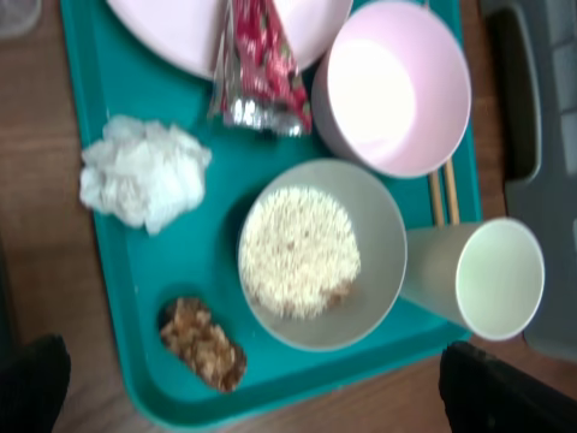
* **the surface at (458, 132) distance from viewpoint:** 29.3 centimeters
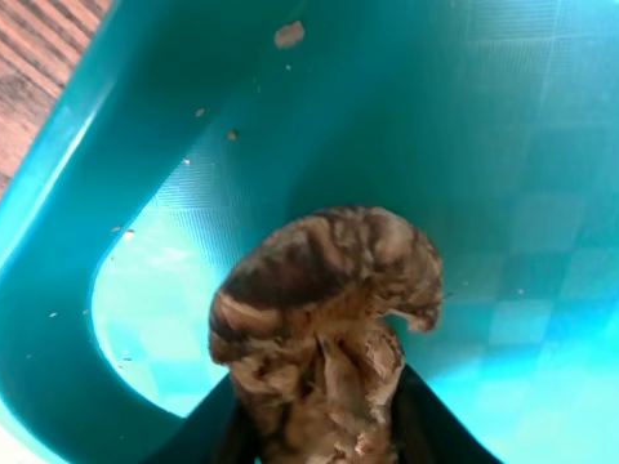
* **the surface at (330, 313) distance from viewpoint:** 7.1 centimeters
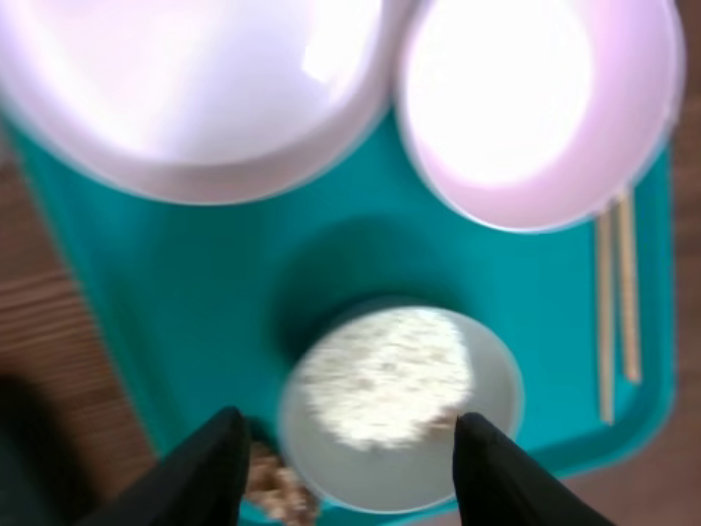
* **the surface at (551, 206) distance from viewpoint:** 23.3 centimeters
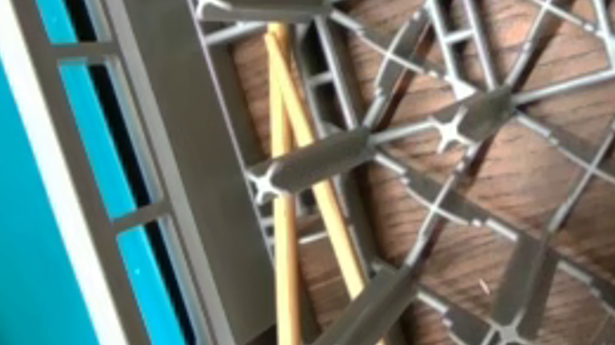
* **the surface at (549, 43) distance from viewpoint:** 24.8 centimeters
